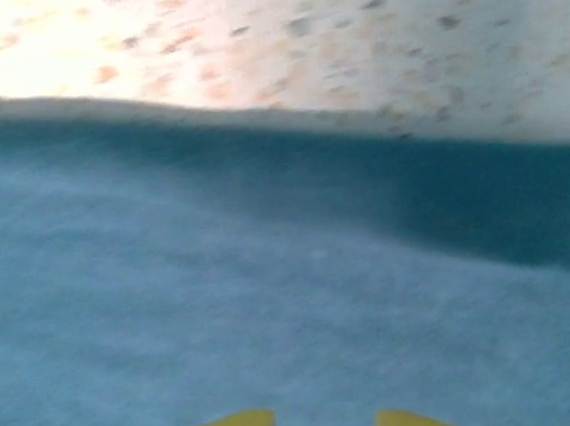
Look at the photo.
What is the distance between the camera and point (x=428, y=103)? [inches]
4.3 in
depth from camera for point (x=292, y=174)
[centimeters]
12.1 cm
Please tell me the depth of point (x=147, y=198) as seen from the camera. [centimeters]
13.1 cm
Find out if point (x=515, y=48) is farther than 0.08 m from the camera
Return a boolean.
True
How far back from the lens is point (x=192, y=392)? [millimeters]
148 mm
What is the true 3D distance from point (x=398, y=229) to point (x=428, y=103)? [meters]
0.026 m
